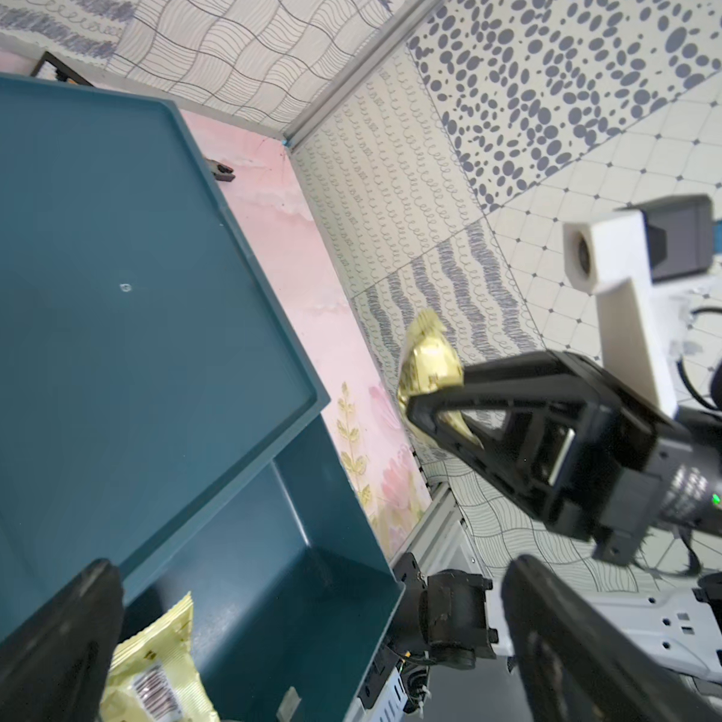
sideways + vertical offset from gripper axis to the box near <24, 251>
Answer in a sentence.
Before approaching the box, the arm must first move 113 millimeters to the left and 49 millimeters up.
Which way and how far, horizontally and vertically, to line the fingers up with the cookie packet near <158, 663>? Answer in a sentence.
Pointing the fingers straight at the cookie packet near <158, 663> calls for a shift of 72 millimeters to the left and 118 millimeters down.
Operator check: the gold packet near <428, 363> left or right of TCP? Answer in a sentence.
To center on the gold packet near <428, 363>, the arm must translate right.
Quick one: lateral offset from the jaws to the open drawer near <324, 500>? Answer in a sentence.
To be in line with the open drawer, the fingertips should slide 7 millimeters to the right.
